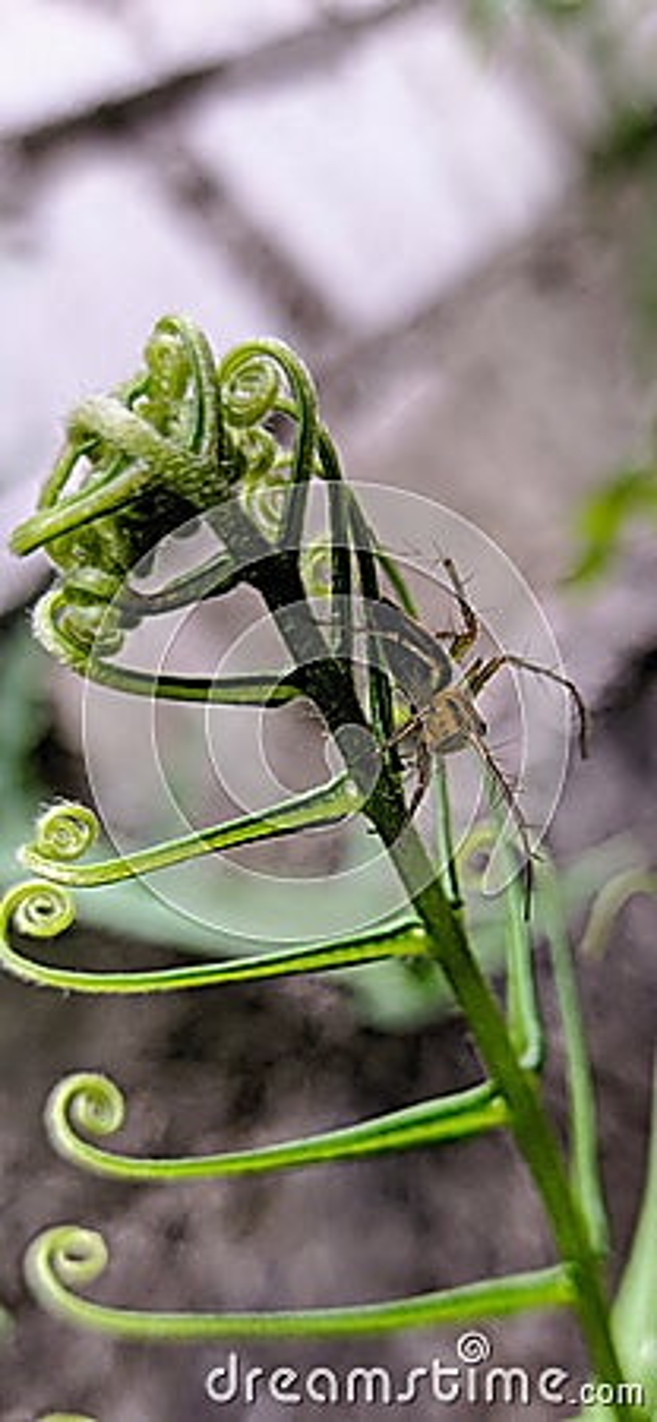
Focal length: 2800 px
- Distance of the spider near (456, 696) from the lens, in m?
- 0.134 m
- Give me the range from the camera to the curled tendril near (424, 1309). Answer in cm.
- 14.5 cm
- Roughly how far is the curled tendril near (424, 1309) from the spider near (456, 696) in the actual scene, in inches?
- 1.3 in
